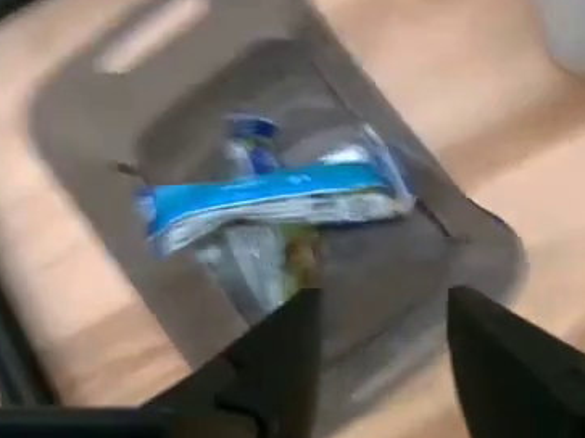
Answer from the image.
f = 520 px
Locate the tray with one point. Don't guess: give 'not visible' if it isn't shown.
112,137
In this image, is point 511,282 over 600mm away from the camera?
nope
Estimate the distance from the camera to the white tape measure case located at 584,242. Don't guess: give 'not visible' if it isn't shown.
not visible
